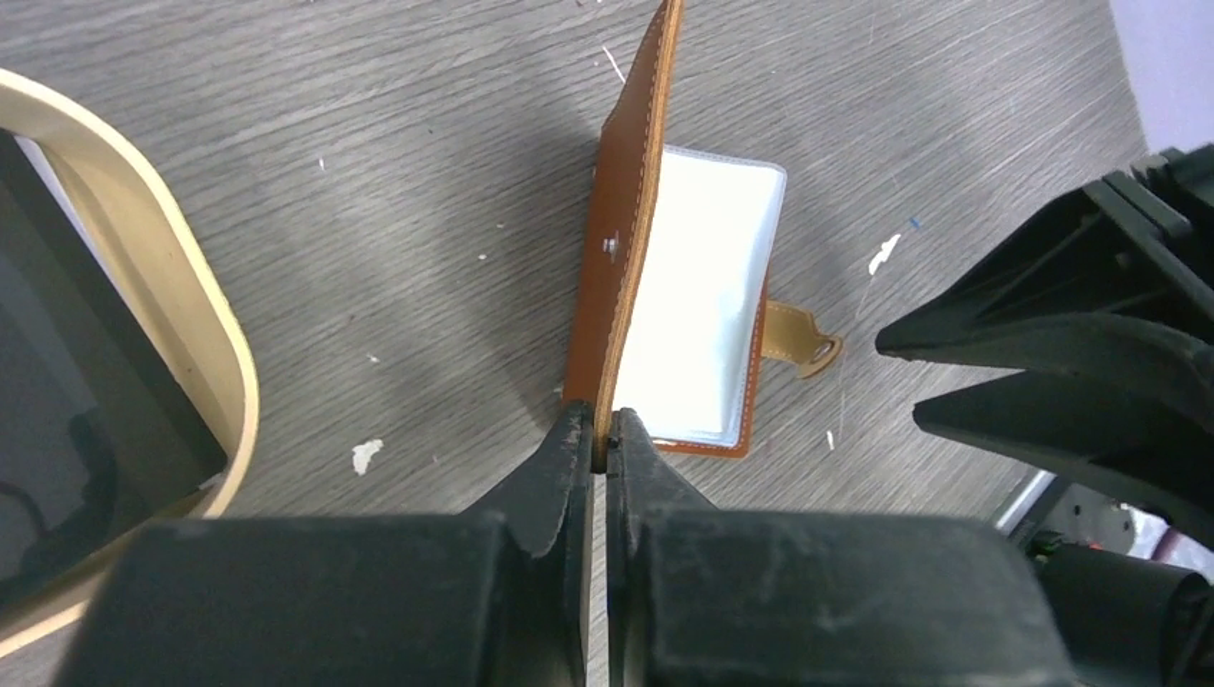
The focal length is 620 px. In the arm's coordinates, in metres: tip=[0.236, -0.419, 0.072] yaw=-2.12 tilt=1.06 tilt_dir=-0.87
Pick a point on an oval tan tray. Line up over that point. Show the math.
Oval tan tray: at (128, 211)
Going straight down, the gripper lands at: (515, 419)
Error right in the image: about -0.102 m
Error up in the image: about 0.049 m
Image right, in the arm's axes = (cos(yaw), sin(yaw)) = (cos(-2.12), sin(-2.12)) = (-0.522, -0.853)
Image up, in the arm's axes = (-sin(yaw), cos(yaw)) = (0.853, -0.522)
Move = error right * image right + error up * image up = -0.102 * (-0.522, -0.853) + 0.049 * (0.853, -0.522) = (0.095, 0.061) m
Target = tip + move = (0.236, -0.419) + (0.095, 0.061) = (0.331, -0.358) m
Length of the move = sqrt(0.095^2 + 0.061^2) = 0.113 m
Lined up to begin with (within 0.02 m)? 0.113 >= 0.02, so no
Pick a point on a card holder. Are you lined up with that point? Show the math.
Card holder: at (680, 322)
Going straight down, the gripper lands at: (515, 419)
Error right in the image: about 0.048 m
Error up in the image: about 0.031 m
Image right, in the arm's axes = (cos(yaw), sin(yaw)) = (cos(-2.12), sin(-2.12)) = (-0.522, -0.853)
Image up, in the arm's axes = (-sin(yaw), cos(yaw)) = (0.853, -0.522)
Move = error right * image right + error up * image up = 0.048 * (-0.522, -0.853) + 0.031 * (0.853, -0.522) = (0.001, -0.057) m
Target = tip + move = (0.236, -0.419) + (0.001, -0.057) = (0.237, -0.476) m
Length of the move = sqrt(0.001^2 + (-0.057)^2) = 0.057 m
Lined up (within 0.02 m)? 0.057 >= 0.02, so no
